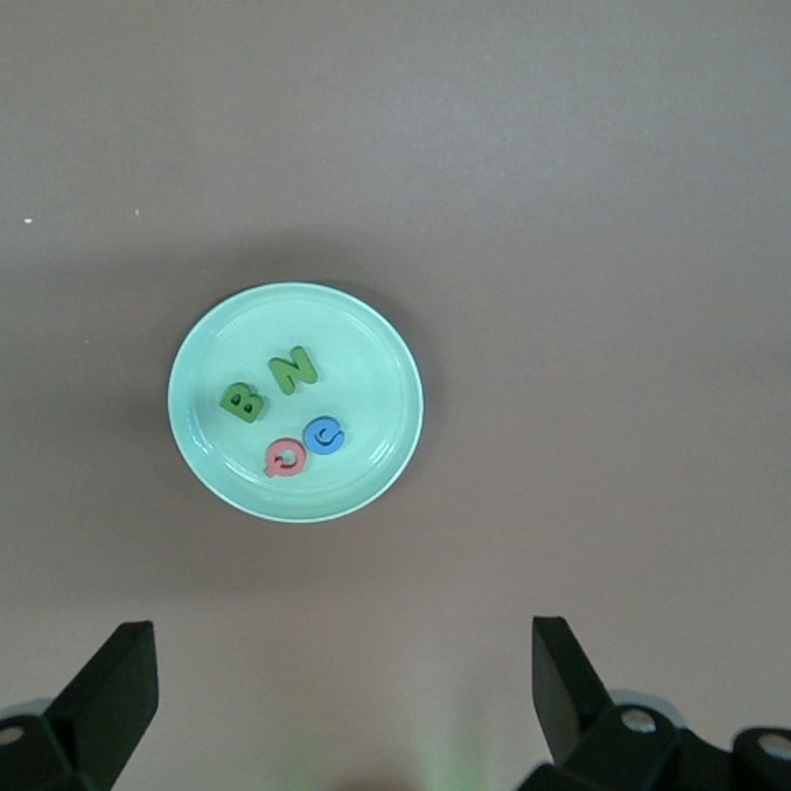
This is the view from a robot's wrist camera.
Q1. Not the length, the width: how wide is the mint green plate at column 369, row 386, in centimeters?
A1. 19.7

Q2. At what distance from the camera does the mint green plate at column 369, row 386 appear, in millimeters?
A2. 516

